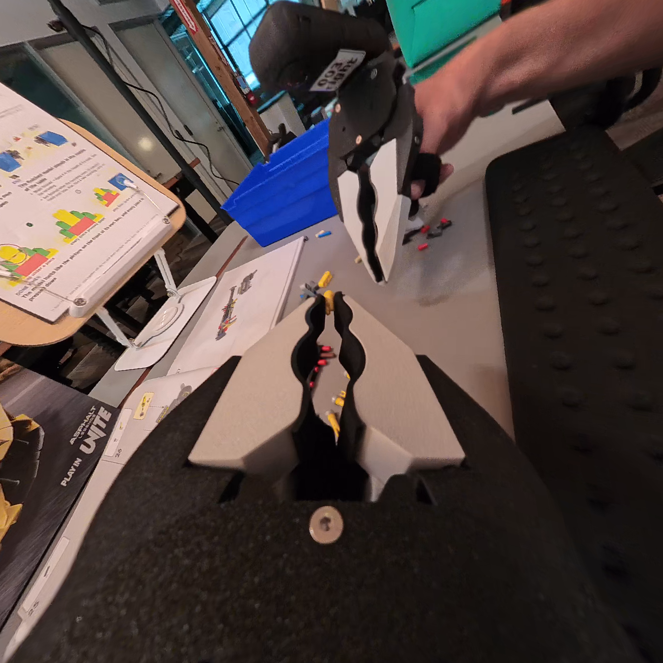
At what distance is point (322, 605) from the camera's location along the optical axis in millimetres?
41

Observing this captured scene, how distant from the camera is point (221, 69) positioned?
11.358ft

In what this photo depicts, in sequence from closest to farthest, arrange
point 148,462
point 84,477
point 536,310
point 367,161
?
point 148,462 < point 536,310 < point 367,161 < point 84,477

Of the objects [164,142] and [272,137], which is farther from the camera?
[272,137]

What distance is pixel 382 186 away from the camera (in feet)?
0.706

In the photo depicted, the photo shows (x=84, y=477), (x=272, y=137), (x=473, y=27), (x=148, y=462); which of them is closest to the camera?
(x=148, y=462)

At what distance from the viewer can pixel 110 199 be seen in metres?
0.448

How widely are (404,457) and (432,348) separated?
17.0 cm

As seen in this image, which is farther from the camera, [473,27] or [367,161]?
[473,27]

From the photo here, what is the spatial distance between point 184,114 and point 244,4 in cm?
245.2

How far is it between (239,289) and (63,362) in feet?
6.677

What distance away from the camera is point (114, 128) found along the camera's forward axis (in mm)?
3585

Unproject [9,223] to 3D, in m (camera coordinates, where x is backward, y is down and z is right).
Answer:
(-0.366, -0.142, -0.424)

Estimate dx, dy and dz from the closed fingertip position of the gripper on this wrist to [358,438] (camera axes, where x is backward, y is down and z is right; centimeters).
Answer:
(8.2, 4.2, 0.7)

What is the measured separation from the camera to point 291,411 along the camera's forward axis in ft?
0.248

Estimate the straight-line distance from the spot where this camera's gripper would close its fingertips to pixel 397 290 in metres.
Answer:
0.151

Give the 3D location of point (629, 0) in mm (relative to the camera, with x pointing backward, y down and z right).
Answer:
(-204, -242, 218)

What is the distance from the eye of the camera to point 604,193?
0.686 ft

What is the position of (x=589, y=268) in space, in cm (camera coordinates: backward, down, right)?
(-17.8, -4.0, 16.5)

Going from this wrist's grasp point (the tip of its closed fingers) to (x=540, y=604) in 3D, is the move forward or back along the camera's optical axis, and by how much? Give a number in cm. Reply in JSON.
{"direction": "back", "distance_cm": 11.1}

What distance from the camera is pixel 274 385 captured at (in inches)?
3.32

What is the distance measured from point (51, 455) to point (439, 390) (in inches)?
17.37

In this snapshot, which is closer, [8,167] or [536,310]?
[536,310]

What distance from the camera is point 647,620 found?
9.1cm

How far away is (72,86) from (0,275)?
4829mm

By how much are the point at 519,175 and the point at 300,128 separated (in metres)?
5.855

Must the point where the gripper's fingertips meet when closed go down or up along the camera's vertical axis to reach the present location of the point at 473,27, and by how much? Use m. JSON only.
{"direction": "up", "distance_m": 0.972}
